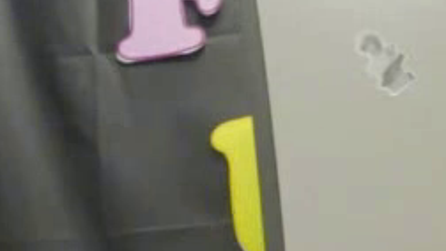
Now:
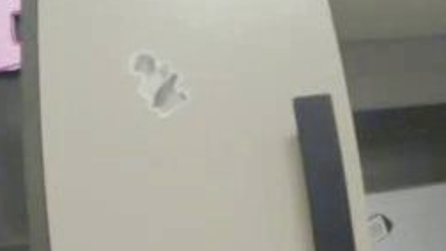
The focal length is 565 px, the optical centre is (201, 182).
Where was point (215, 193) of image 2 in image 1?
out of view
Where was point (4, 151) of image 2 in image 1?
[182, 133]
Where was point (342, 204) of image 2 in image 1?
out of view
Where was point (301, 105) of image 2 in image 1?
out of view
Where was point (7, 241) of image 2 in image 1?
[187, 224]
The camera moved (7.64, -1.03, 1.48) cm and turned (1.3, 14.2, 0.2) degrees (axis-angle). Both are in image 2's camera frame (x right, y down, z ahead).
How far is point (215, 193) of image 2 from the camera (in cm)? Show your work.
In image 1: out of view, so can't triangulate
Depth ≈ 44.8 cm
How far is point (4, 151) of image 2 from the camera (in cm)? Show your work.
In image 1: (182, 133)
Lens distortion: too large to triangulate
Depth ≈ 106.3 cm
